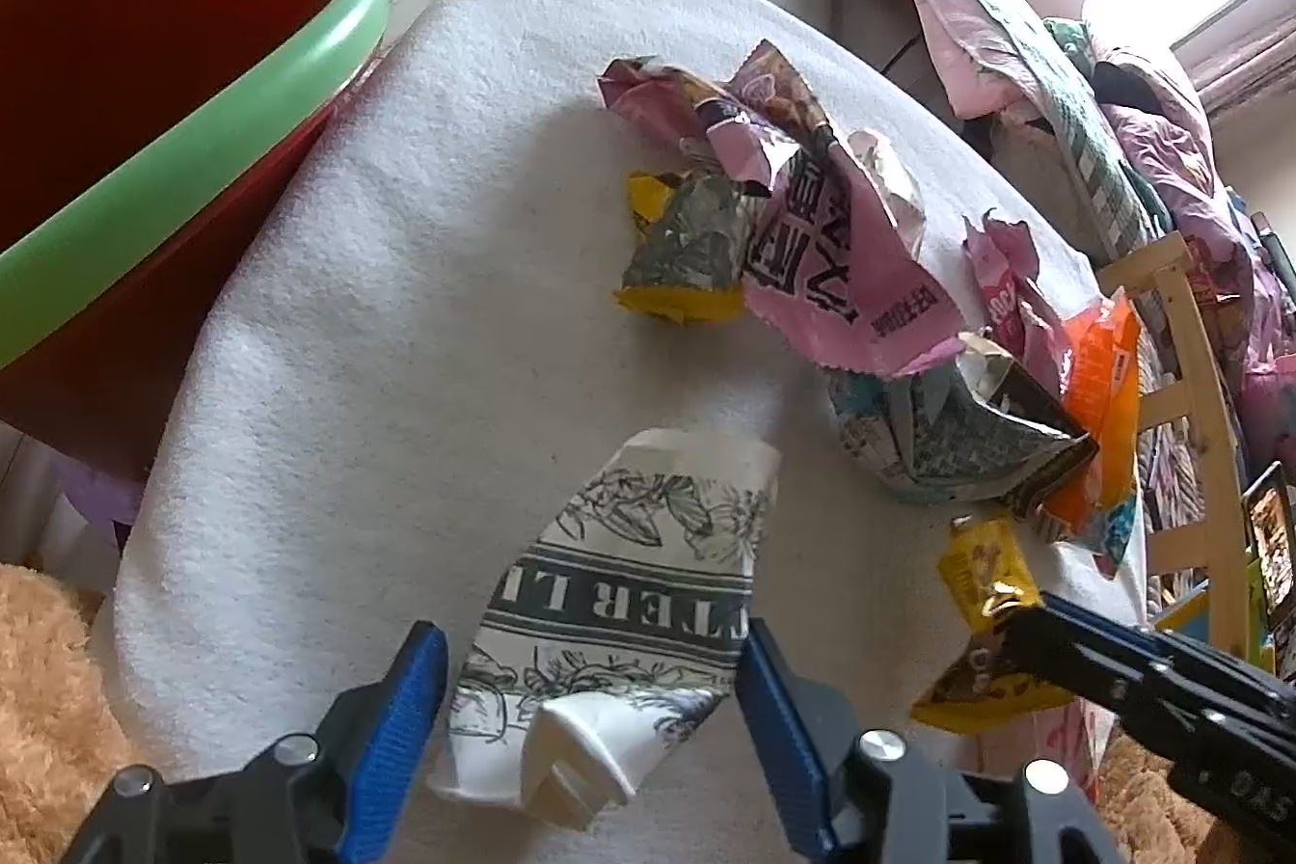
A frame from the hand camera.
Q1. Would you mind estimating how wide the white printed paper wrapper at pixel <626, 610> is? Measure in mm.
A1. 48 millimetres.

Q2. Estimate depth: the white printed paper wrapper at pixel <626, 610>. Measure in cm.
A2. 10.8 centimetres.

